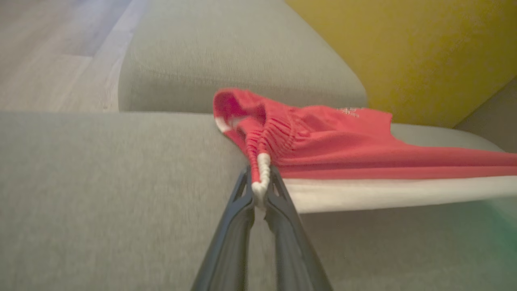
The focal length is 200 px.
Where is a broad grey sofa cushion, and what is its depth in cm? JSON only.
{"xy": [211, 45], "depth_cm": 40.2}
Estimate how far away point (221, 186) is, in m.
0.163
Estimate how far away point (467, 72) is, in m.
0.373
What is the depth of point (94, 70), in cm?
75.3
